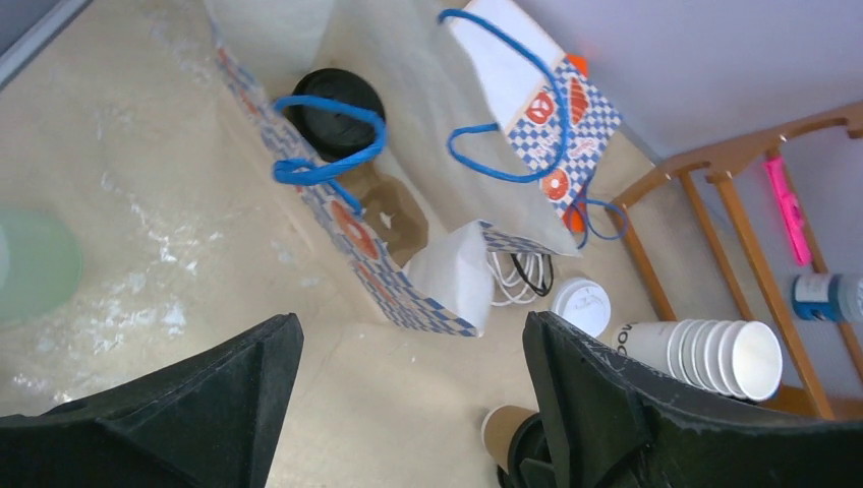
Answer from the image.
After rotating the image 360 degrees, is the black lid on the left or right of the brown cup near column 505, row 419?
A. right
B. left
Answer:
B
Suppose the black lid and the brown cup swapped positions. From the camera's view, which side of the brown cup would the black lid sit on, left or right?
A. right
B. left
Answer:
A
